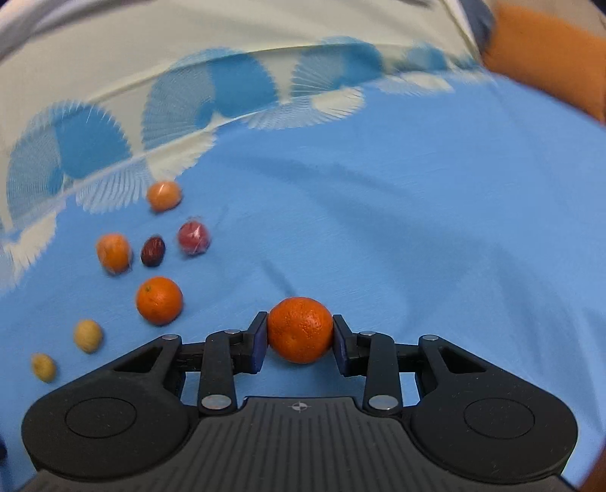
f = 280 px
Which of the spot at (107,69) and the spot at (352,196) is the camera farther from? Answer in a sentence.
Ranking the spot at (107,69) and the spot at (352,196) by depth, the farther comes out as the spot at (107,69).
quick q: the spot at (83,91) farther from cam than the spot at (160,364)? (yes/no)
yes
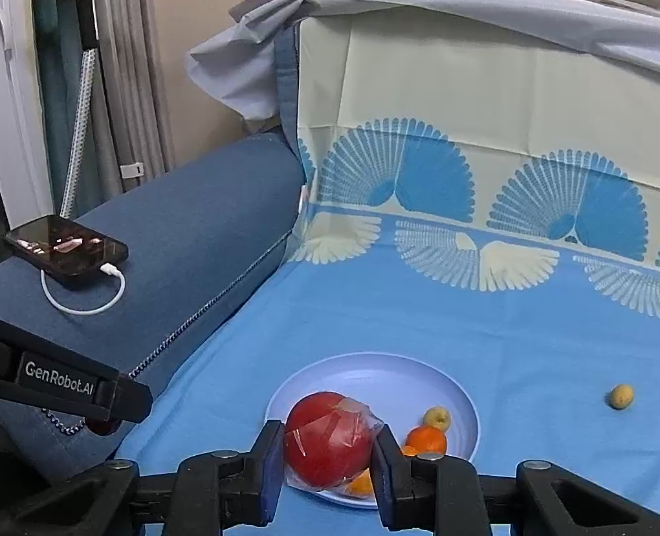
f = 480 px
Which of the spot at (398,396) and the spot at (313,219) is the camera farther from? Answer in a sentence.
Ranking the spot at (398,396) and the spot at (313,219) by depth, the farther comes out as the spot at (313,219).
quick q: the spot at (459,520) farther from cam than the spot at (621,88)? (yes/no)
no
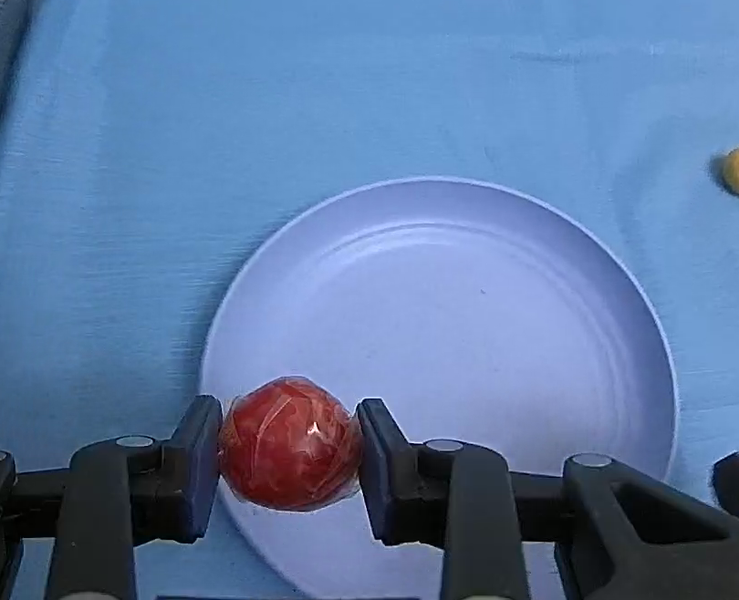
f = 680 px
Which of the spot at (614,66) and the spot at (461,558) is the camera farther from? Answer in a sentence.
Ranking the spot at (614,66) and the spot at (461,558) by depth, the farther comes out as the spot at (614,66).
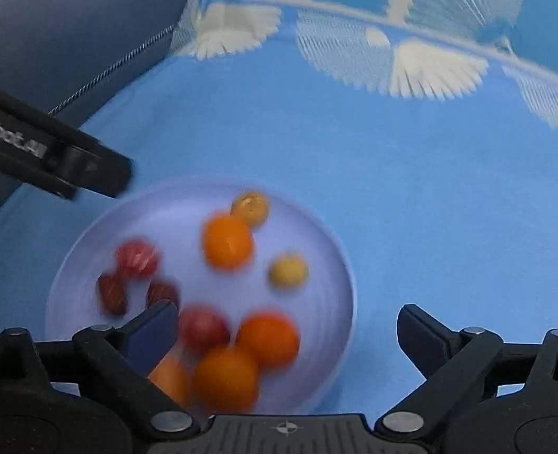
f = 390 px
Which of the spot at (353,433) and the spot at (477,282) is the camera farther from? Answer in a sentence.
Ranking the spot at (353,433) and the spot at (477,282) by depth, the farther comes out as the spot at (477,282).
